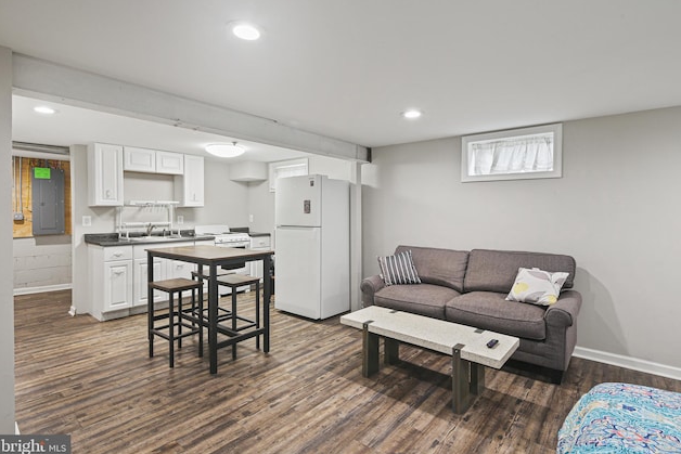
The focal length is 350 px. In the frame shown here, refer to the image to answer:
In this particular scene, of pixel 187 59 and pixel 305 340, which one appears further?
pixel 305 340

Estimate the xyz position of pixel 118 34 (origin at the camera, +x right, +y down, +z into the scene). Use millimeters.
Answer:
(-1104, -961, 1761)

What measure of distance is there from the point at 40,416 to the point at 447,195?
13.4 ft

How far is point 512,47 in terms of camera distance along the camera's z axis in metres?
1.87

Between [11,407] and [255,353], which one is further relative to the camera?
[255,353]

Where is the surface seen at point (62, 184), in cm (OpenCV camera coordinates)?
(-459, -70, 584)

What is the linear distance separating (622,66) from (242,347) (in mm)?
3739

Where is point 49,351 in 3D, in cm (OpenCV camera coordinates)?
(-281, 120, 341)

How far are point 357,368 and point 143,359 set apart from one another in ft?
6.42

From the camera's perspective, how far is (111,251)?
14.4 feet

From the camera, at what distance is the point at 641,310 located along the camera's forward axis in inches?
121

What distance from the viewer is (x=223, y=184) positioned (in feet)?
20.8

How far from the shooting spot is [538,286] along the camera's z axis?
3.09 m

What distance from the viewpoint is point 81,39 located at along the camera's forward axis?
5.98ft

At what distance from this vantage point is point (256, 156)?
568 cm

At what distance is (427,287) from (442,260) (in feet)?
1.36

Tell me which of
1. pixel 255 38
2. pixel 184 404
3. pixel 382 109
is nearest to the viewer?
pixel 255 38

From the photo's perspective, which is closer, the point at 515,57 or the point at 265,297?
the point at 515,57

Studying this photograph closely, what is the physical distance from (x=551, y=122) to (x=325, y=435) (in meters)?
3.40

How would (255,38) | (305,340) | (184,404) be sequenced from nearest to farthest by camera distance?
(255,38) < (184,404) < (305,340)

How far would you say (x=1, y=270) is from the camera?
6.17 ft

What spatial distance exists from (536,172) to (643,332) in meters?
1.70

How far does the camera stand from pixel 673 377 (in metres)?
2.93
